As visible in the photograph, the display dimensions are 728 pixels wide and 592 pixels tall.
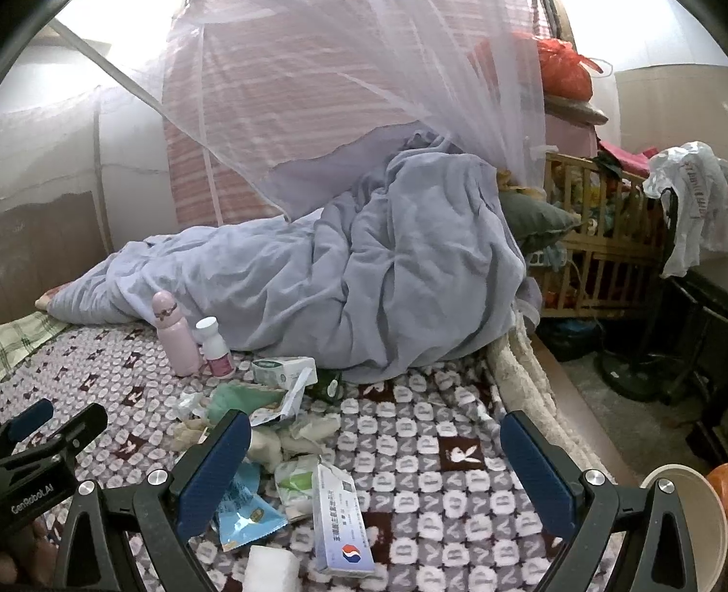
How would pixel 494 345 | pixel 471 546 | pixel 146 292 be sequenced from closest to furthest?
pixel 471 546 < pixel 494 345 < pixel 146 292

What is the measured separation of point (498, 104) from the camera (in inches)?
15.27

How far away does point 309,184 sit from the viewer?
0.557m

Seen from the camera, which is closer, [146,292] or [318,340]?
[318,340]

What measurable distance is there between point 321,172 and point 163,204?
1.520 meters

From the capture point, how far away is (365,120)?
19.39 inches

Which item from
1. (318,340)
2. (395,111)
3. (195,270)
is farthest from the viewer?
(195,270)

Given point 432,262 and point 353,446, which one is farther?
point 432,262

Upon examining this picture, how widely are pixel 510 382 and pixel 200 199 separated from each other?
171.4 cm

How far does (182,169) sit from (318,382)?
1.654 m

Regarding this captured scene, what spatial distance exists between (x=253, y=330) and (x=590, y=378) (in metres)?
1.221

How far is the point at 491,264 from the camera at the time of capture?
36.3cm

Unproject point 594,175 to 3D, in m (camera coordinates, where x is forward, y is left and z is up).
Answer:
(0.774, -0.822, 0.469)

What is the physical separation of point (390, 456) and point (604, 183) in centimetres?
114.7

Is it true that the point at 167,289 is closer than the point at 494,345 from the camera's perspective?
No

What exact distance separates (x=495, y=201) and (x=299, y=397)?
38.7 centimetres

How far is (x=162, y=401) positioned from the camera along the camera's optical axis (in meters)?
0.416

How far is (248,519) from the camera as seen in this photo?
0.218 m

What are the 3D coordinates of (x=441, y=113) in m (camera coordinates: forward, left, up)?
(0.422, -0.125, 0.310)

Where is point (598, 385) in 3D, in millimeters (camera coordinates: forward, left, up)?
(879, -941, -328)

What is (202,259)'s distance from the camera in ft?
1.946

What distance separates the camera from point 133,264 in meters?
0.796

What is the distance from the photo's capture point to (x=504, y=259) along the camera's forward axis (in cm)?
35.2
